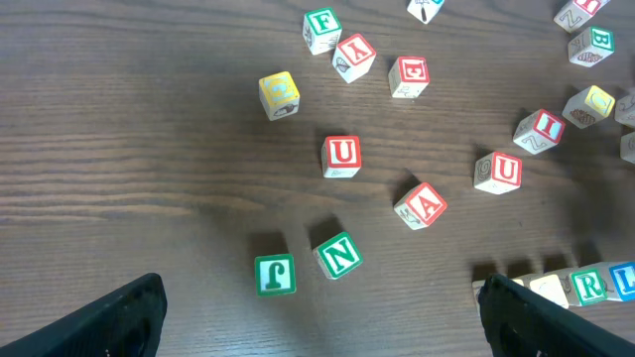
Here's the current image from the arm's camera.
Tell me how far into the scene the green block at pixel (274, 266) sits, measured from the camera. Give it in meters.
0.253m.
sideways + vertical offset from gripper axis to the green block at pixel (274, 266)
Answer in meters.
0.035m left, 0.100m down.
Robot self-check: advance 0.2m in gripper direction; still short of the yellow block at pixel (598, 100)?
Yes.
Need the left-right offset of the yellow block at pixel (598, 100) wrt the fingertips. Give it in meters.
0.303m right.
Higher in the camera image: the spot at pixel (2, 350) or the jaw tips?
The jaw tips.
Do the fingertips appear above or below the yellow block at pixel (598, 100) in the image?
Below.
